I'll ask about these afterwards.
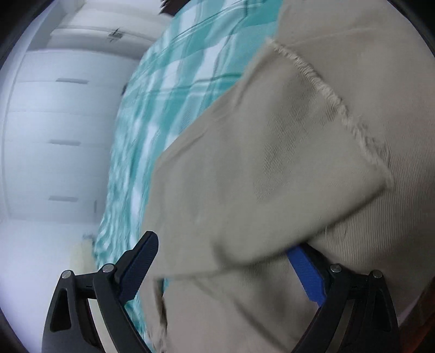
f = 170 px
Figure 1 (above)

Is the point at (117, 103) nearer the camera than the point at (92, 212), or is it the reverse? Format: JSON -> {"answer": "point at (117, 103)"}
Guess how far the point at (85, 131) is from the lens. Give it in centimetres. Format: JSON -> {"answer_cm": 146}
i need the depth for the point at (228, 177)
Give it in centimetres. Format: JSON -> {"answer_cm": 14}
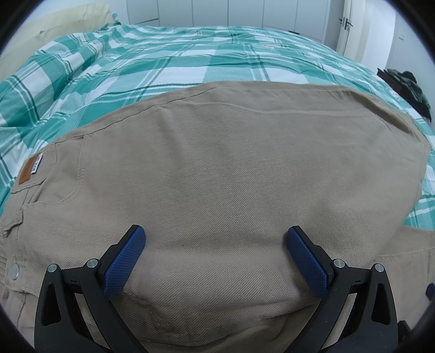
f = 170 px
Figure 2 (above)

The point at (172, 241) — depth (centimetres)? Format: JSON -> {"answer_cm": 9}
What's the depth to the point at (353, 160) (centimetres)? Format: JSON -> {"answer_cm": 12}
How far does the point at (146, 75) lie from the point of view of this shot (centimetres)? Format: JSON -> {"answer_cm": 23}
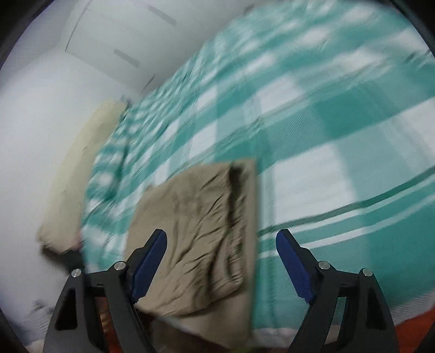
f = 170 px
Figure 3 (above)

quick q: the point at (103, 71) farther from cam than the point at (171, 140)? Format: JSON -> {"answer": true}
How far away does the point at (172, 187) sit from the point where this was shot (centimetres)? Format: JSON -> {"answer_cm": 23}
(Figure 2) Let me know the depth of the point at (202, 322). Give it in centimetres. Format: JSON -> {"answer_cm": 6}
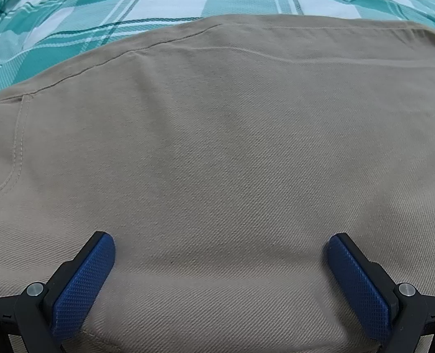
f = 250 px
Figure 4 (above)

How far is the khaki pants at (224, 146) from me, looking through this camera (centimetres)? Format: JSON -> {"answer_cm": 12}
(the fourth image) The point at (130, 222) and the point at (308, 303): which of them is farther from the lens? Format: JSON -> {"answer": "point at (130, 222)"}
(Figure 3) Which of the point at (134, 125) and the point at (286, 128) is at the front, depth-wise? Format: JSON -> {"answer": "point at (286, 128)"}
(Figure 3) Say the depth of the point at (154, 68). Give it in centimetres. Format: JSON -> {"answer_cm": 171}
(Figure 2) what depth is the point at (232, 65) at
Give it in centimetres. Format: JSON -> {"answer_cm": 24}
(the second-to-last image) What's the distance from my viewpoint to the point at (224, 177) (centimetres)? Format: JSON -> {"answer_cm": 19}
